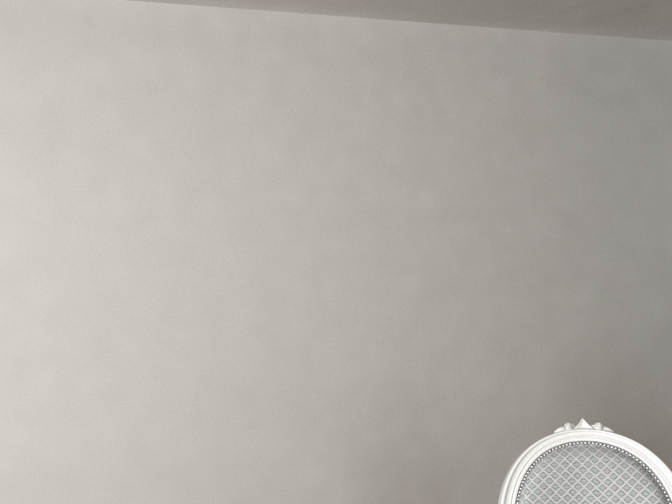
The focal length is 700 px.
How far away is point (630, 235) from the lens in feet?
11.9

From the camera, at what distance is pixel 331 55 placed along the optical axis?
3196mm

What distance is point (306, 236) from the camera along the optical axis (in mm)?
3097

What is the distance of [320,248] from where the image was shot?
123 inches

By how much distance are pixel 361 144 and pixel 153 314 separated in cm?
119

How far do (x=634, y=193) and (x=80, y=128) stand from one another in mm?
2738

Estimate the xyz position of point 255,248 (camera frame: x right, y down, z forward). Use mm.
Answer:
(-346, -15, 3021)

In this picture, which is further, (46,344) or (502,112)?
(502,112)

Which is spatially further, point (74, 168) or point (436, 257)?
point (436, 257)

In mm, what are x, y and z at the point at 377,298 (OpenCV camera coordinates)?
(187, 210, 3176)

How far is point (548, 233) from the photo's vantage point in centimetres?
349

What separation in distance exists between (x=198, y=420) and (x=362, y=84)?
5.44 ft

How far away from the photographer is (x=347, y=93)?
3206 mm

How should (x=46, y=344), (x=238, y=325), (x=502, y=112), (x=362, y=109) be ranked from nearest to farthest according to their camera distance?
(x=46, y=344), (x=238, y=325), (x=362, y=109), (x=502, y=112)

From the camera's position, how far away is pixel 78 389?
276 cm

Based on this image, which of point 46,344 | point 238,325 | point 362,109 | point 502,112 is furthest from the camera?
point 502,112

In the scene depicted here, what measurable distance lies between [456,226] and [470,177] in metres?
0.25

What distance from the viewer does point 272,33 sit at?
3118 millimetres

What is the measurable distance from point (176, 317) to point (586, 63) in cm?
244

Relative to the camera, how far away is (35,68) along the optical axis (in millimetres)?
2804

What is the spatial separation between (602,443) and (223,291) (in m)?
1.92

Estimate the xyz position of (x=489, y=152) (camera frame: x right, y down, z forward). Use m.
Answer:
(0.75, -0.49, 3.42)

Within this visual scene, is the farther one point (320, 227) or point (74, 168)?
point (320, 227)
